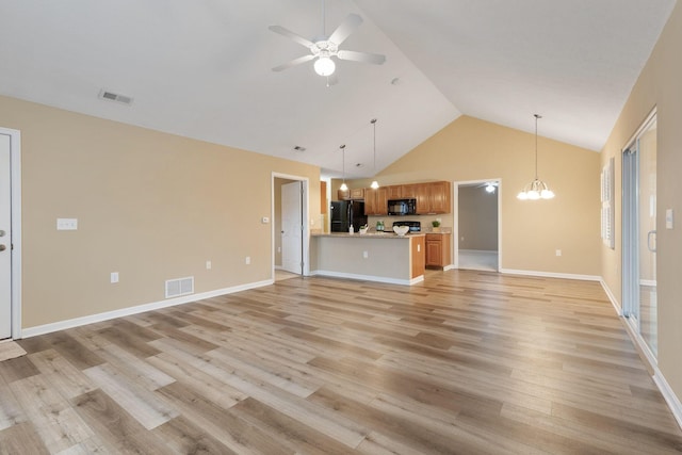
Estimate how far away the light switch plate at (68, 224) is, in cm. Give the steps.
Endpoints: (56, 224), (77, 224)
True size ≈ 23.9 cm
Size in the image = 77 − 56 = 21 px
Focal length ≈ 320 px
Distance from the camera = focal length × true size ÷ size in the image = 320 × 23.9 ÷ 21 = 364.2 cm
